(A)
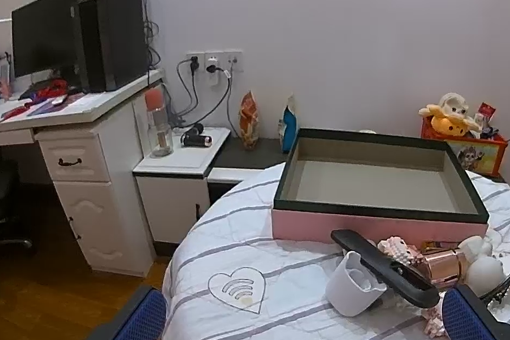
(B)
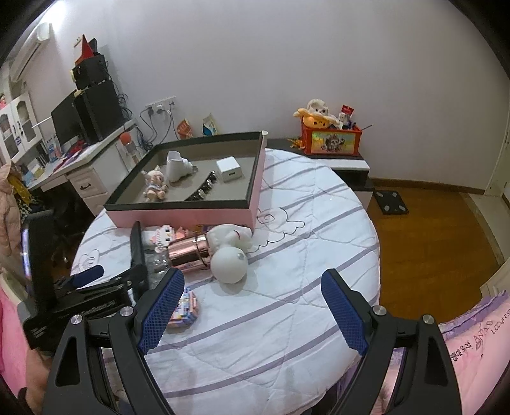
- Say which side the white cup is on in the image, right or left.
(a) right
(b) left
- b
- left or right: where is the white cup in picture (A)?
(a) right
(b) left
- a
